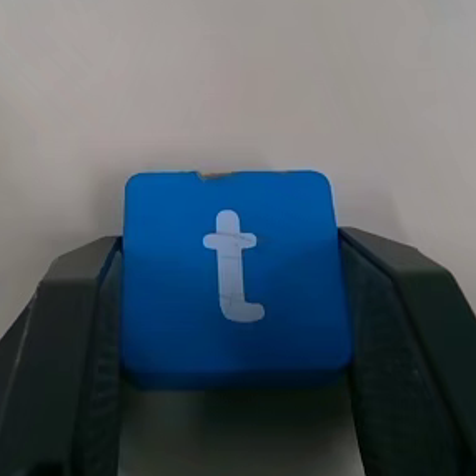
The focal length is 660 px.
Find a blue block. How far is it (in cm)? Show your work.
Position in the image: (232, 258)
Edges: (236, 173), (236, 385)
Span in pixels = 385 - 173 = 212 px
True span ≈ 3.0 cm
Depth = focal length * true span / span in pixels = 660 * 3.0 / 212 = 9.3 cm
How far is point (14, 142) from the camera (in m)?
0.12
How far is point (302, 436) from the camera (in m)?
0.10
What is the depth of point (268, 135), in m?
0.12
